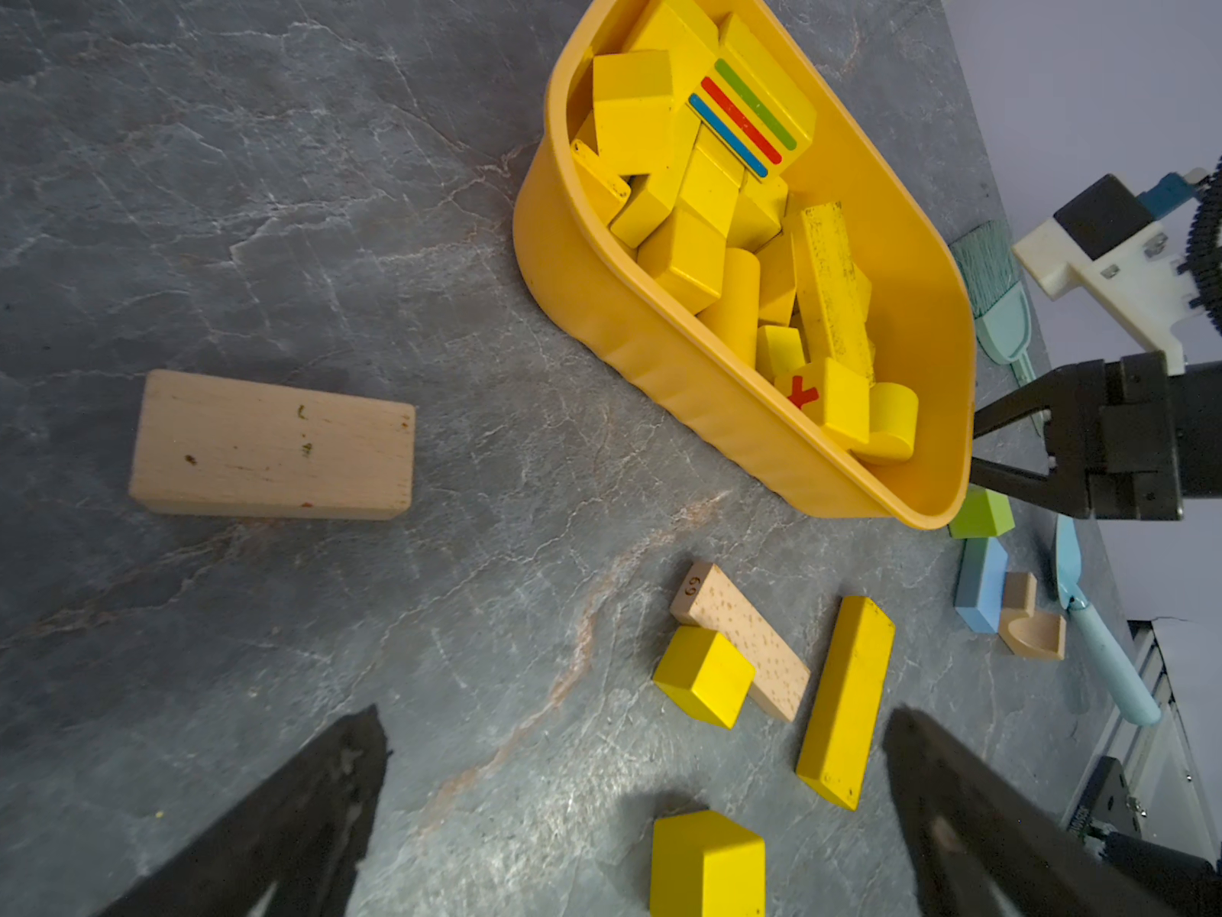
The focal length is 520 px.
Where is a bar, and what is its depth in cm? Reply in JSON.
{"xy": [845, 699], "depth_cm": 24.8}
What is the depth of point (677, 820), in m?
0.199
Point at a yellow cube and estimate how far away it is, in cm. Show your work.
Location: (706, 866)
Opposite edges: (652, 863), (765, 863)
Span in pixels = 765 − 652 = 113 px
True span ≈ 4.1 cm
Depth = focal length × true span / span in pixels = 520 × 4.1 / 113 = 18.9 cm
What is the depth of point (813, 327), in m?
0.258
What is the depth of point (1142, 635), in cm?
55.8
